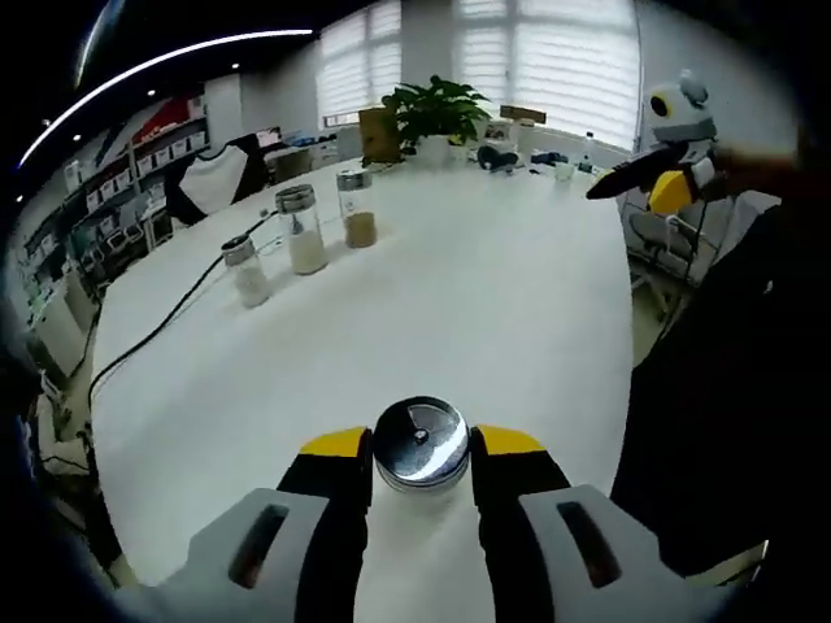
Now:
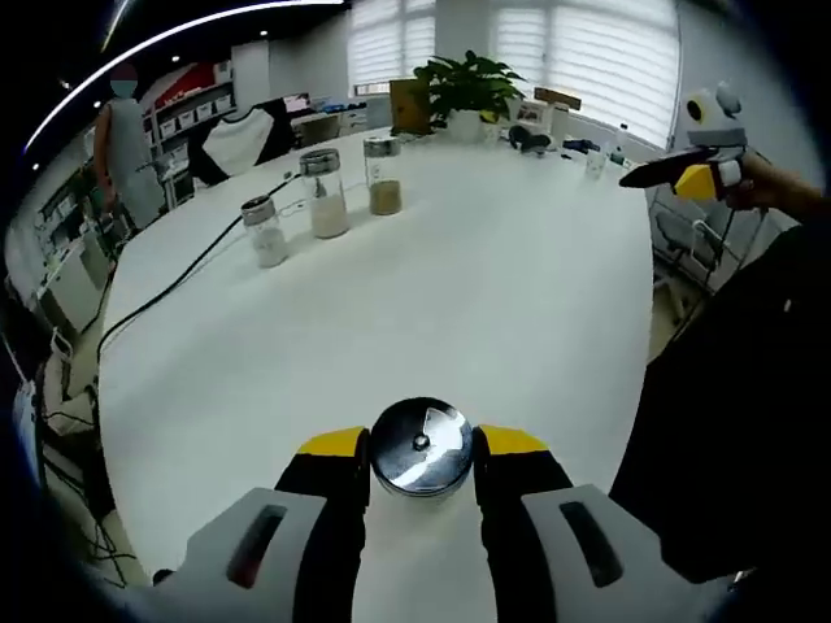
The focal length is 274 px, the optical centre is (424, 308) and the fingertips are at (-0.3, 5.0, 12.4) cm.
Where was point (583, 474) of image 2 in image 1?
[580, 475]
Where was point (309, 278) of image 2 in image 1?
[293, 314]
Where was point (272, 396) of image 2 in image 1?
[266, 428]
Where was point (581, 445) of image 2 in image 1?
[576, 449]
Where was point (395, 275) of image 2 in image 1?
[376, 305]
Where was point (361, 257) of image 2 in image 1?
[342, 290]
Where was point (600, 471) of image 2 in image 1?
[597, 474]
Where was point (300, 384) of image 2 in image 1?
[293, 415]
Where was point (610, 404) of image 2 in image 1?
[600, 407]
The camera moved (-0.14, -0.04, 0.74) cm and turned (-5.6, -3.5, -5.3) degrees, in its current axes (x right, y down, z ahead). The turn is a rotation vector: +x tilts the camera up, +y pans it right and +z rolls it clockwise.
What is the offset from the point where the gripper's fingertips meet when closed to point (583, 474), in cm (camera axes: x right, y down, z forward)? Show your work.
Match in image 1: (580, 475)
Lens distortion: too large to triangulate
Estimated depth: about 15.2 cm
Right of the camera: about 12.0 cm
Down from the camera: about 12.5 cm
Offset = (right, down, depth) - fingertips = (12.0, 12.5, 15.2) - (-0.3, 5.0, 12.4) = (12.3, 7.5, 2.8) cm
Between the fingers? no
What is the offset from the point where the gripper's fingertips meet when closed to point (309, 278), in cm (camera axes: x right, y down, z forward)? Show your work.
Match in image 1: (293, 314)
Lens distortion: small
Corrected for the turn = (293, 314) rotated by (5.6, 3.5, 5.3) degrees = (314, 276)
Shift in x = 314 - 309 = 5 px, too small to triangulate
Estimated depth: about 30.5 cm
Right of the camera: about -13.7 cm
Down from the camera: about -3.6 cm
Offset = (right, down, depth) - fingertips = (-13.7, -3.6, 30.5) - (-0.3, 5.0, 12.4) = (-13.4, -8.6, 18.1) cm
Between the fingers? no
